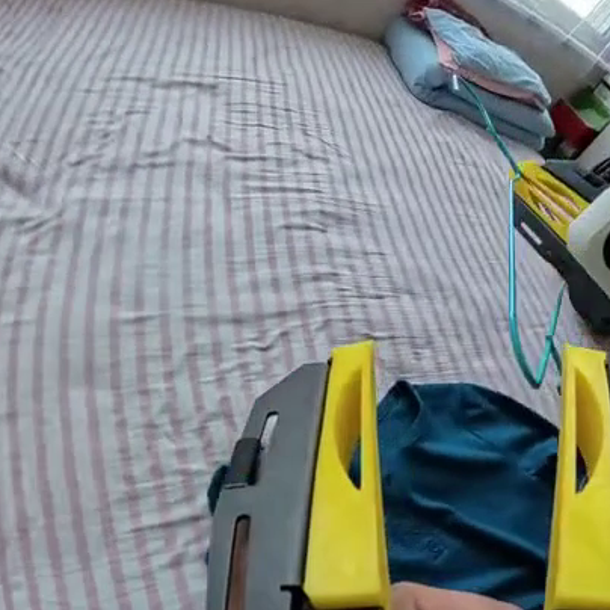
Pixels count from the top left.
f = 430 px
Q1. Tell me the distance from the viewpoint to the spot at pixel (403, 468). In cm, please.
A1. 71.2 cm.

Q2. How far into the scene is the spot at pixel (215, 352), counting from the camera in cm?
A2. 78.2 cm.

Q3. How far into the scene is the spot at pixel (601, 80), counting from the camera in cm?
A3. 229.3 cm.

